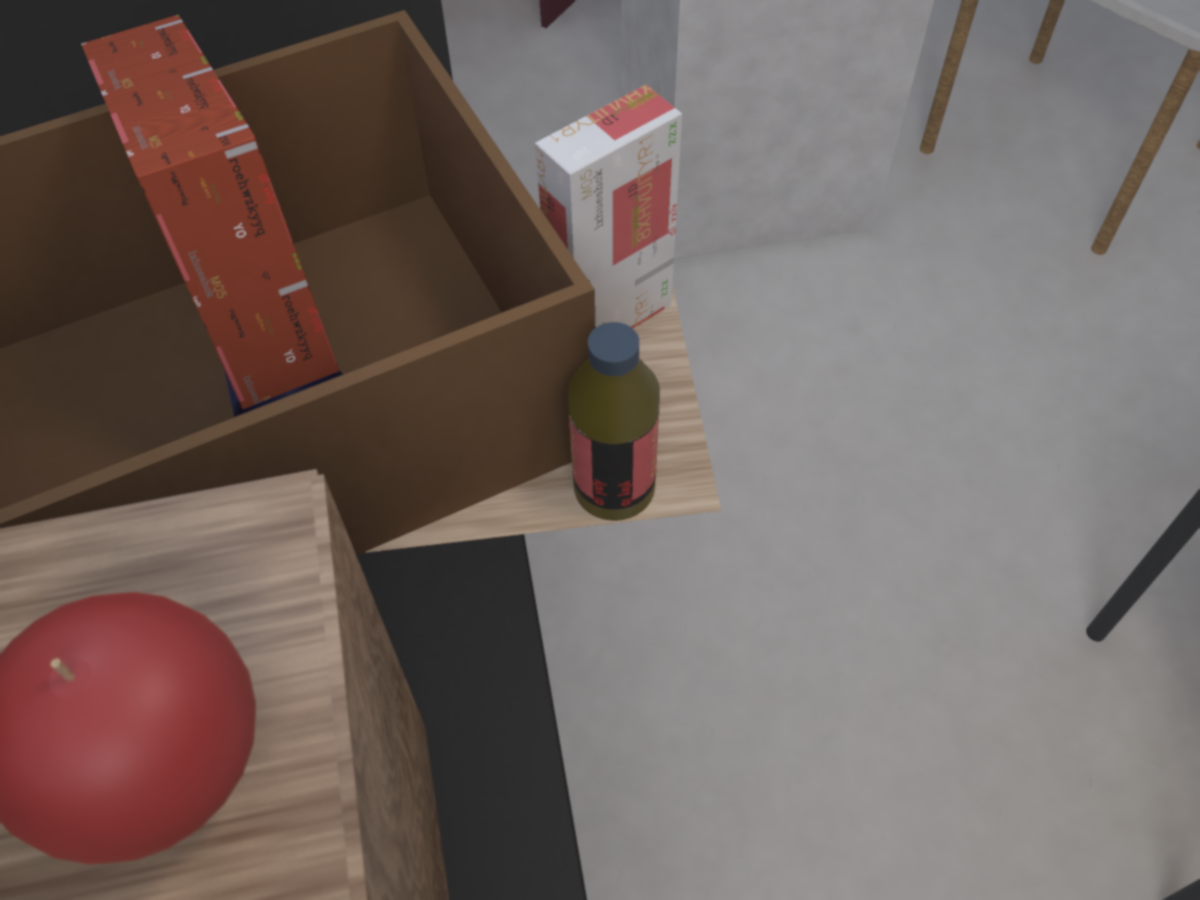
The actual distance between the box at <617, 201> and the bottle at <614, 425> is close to 16.1 cm.
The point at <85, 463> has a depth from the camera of 80.0 cm.
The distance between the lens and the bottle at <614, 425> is 67.9 cm.
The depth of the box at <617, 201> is 74.2 cm.
